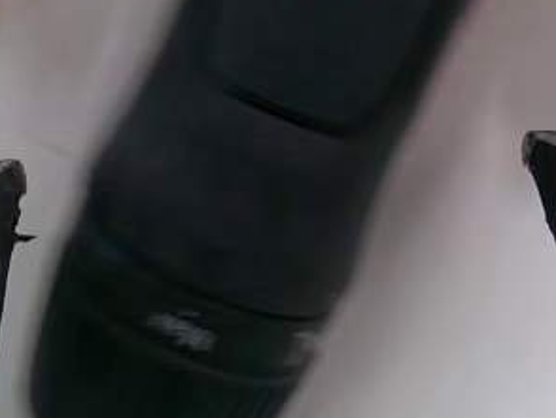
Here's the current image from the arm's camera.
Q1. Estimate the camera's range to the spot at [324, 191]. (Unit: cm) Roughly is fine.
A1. 10 centimeters

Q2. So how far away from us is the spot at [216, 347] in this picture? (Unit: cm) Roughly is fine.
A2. 9 centimeters

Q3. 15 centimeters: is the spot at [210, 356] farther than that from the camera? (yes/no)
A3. No

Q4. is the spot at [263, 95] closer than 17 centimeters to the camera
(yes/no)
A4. Yes

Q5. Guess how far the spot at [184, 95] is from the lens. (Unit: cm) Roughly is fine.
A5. 9 centimeters

